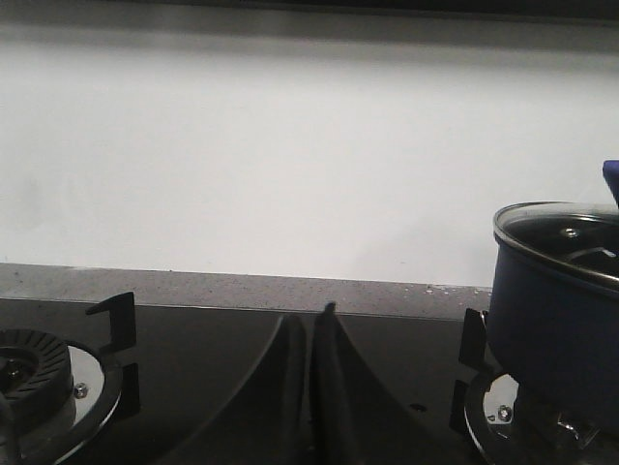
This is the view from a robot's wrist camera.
i need the depth for the spot at pixel <243, 139>
a) 541 mm
b) 1916 mm
c) 3606 mm
d) 1018 mm
a) 541 mm
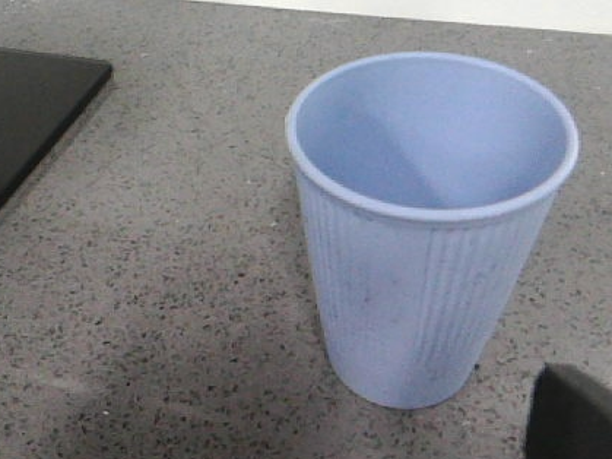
i need the depth for the spot at pixel <22, 418>
a) 412 mm
b) 260 mm
c) 1036 mm
d) 653 mm
b) 260 mm
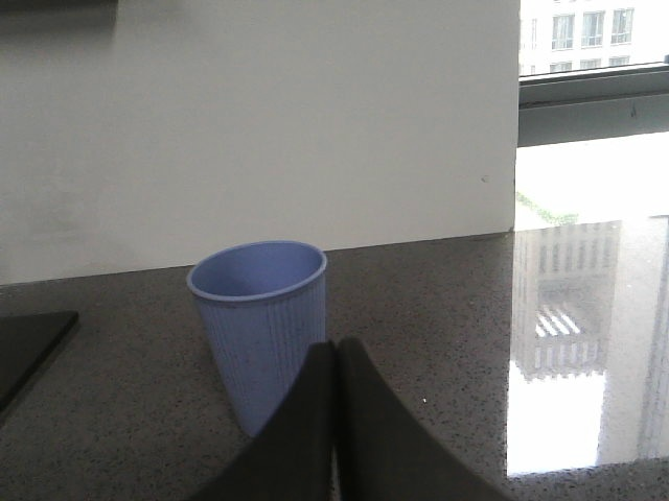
i need the depth for the spot at pixel <603, 227>
a) 292 mm
b) 582 mm
b) 582 mm
